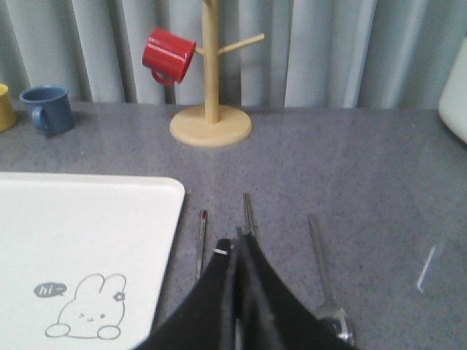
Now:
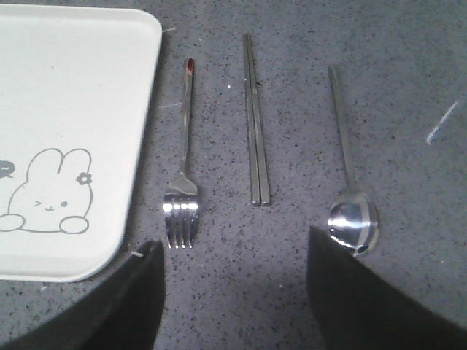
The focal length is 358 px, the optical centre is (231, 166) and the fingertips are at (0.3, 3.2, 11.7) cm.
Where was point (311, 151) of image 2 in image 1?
[297, 276]
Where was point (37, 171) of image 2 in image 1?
[83, 291]
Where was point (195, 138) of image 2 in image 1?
[206, 265]
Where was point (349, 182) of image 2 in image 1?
[329, 300]
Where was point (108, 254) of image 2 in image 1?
out of view
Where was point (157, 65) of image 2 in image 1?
[180, 214]
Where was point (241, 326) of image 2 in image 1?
out of view
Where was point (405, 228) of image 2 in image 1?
[376, 337]
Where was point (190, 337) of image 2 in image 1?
out of view
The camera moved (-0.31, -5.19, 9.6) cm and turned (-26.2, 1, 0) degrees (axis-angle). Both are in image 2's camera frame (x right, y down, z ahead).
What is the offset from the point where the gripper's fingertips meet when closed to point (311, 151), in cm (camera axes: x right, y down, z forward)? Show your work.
In image 1: (297, 276)
Lens distortion: small
Without the rotation = (297, 276) rotated by (26.2, -1, 0) degrees = (288, 108)
Disparity in y = 108 - 151 = -43 px
Pixels from centre = 108 - 166 = -58 px
Depth = (focal length * move down - pixels from centre * move ahead) / disparity = (358 * (-5.19) - (-58) * 9.6) / (-43) = (-1858.02 - (-556.8)) / (-43) = -1301.22 / (-43) = 30.3 cm
Right of the camera = (x - centre x) * depth / focal length = (311 - 231) * 30.3 / 358 = 6.8 cm
Down from the camera = (y - centre y) * depth / focal length = (151 - 166) * 30.3 / 358 = -1.3 cm
Offset = (right, down, depth) - fingertips = (6.8, -1.3, 30.3) - (0.3, 3.2, 11.7) = (6.5, -4.5, 18.6) cm
If I closed now, would that point be between the fingertips? no
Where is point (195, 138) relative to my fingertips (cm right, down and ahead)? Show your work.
In image 1: (206, 265)
Lens distortion: small
Without the rotation = (206, 265) rotated by (26.2, -1, 0) degrees = (200, 98)
Disparity in y = 98 - 138 = -40 px
Pixels from centre = 98 - 166 = -68 px
Depth = (focal length * move down - pixels from centre * move ahead) / disparity = (358 * (-5.19) - (-68) * 9.6) / (-40) = (-1858.02 - (-652.8)) / (-40) = -1205.22 / (-40) = 30.1 cm
Right of the camera = (x - centre x) * depth / focal length = (195 - 231) * 30.1 / 358 = -3.0 cm
Down from the camera = (y - centre y) * depth / focal length = (138 - 166) * 30.1 / 358 = -2.4 cm
Offset = (right, down, depth) - fingertips = (-3.0, -2.4, 30.1) - (0.3, 3.2, 11.7) = (-3.3, -5.6, 18.4) cm
If I closed now, would that point be between the fingertips? no
